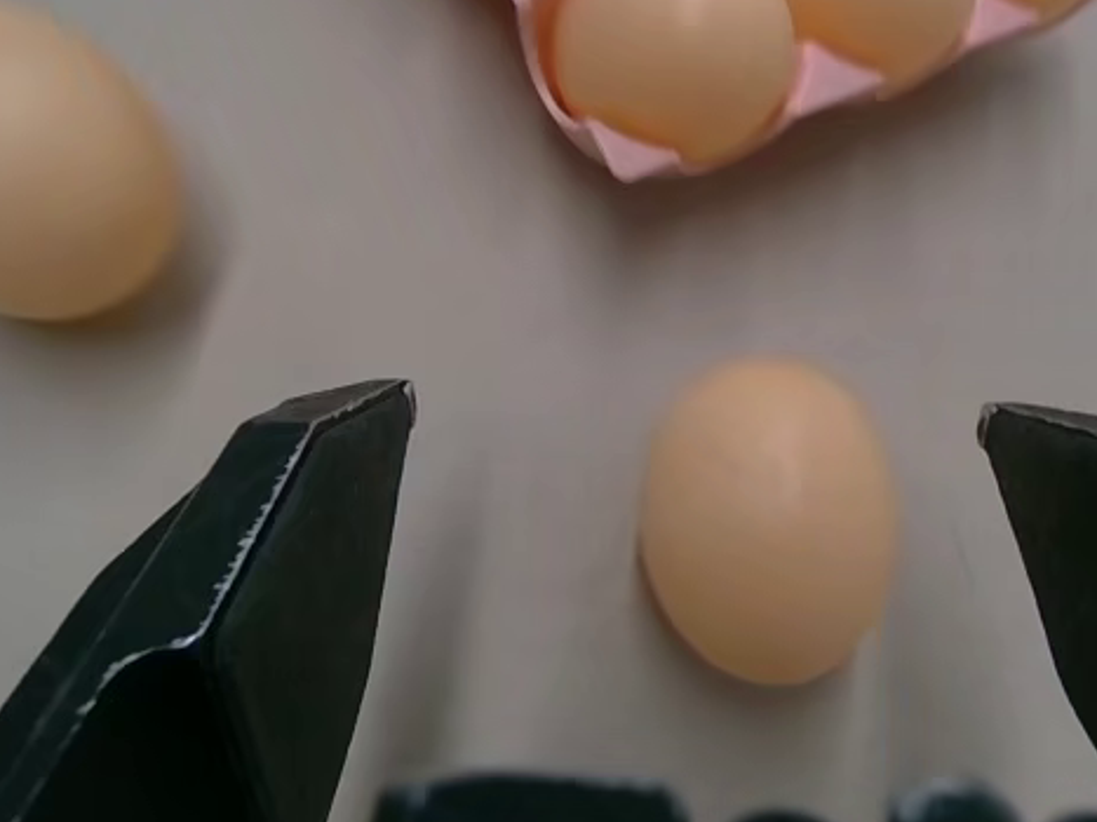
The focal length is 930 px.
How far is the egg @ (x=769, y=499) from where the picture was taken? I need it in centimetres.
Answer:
12.3 centimetres.
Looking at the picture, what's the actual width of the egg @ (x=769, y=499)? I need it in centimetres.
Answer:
It measures about 3.6 centimetres.
